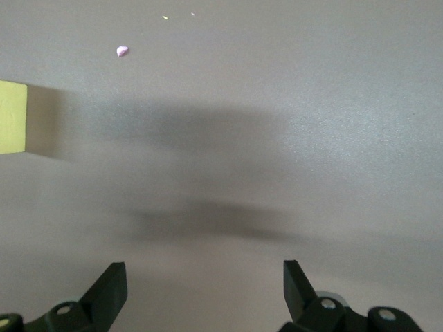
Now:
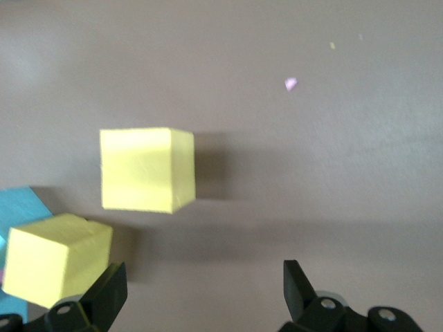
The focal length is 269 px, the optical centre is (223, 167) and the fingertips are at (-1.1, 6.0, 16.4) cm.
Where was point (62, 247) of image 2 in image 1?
out of view
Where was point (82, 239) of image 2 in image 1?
out of view
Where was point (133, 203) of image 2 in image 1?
out of view
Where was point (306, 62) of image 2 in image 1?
[138, 31]
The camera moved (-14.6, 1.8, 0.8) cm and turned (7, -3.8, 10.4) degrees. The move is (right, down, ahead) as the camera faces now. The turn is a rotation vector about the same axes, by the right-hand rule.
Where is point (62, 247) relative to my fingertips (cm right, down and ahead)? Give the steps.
Match in image 1: out of view, so can't triangulate
Estimated depth ≈ 22.6 cm
Right of the camera ≈ -13.7 cm
Down from the camera ≈ 6.8 cm
Offset = (right, down, depth) − fingertips = (-13.7, 6.8, 22.6) − (-1.1, 6.0, 16.4) = (-12.6, 0.8, 6.2) cm
Between the fingers? no
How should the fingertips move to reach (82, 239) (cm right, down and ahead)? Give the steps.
Match in image 1: out of view, so can't triangulate
Estimated depth ≈ 24.5 cm
Right of the camera ≈ -13.0 cm
Down from the camera ≈ 6.7 cm
Offset = (right, down, depth) − fingertips = (-13.0, 6.7, 24.5) − (-1.1, 6.0, 16.4) = (-11.9, 0.7, 8.1) cm
Between the fingers? no
